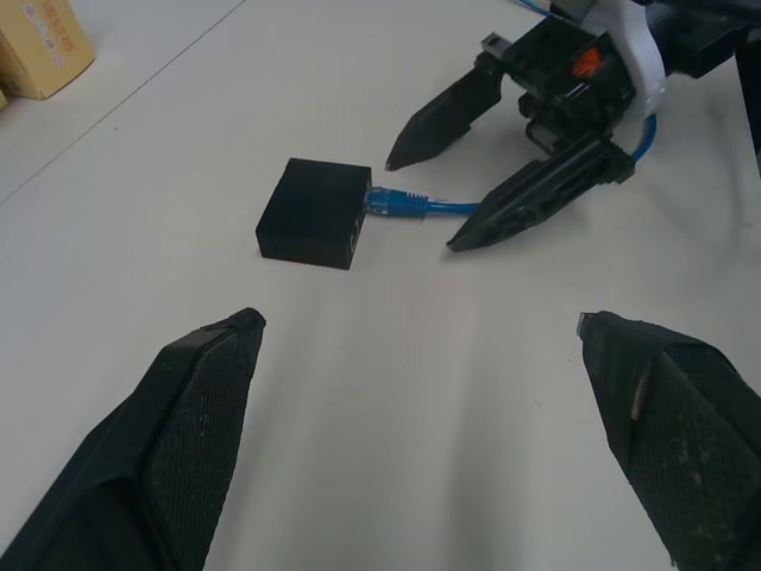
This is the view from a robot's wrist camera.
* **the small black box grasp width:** 0.046 m
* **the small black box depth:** 0.216 m
